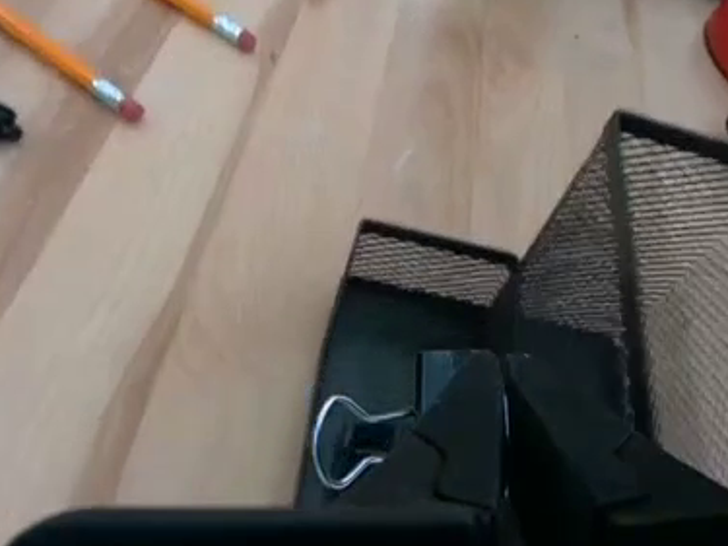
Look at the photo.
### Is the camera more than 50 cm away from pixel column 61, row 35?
No

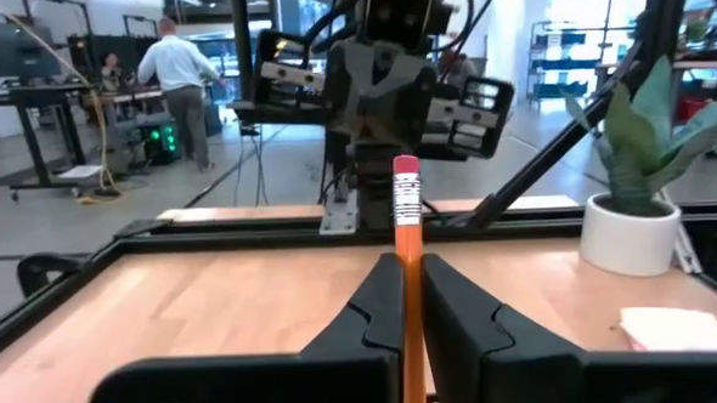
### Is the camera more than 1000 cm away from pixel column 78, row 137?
No

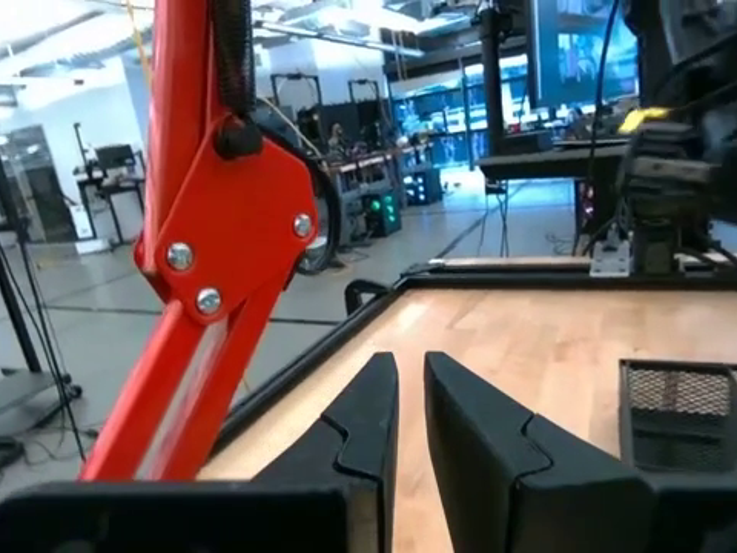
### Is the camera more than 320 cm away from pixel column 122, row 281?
Yes

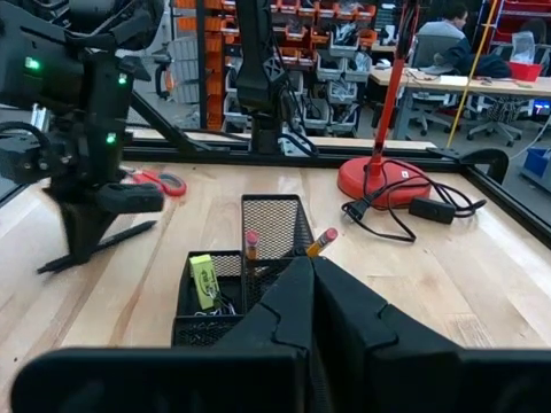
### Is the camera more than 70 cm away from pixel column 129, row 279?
No

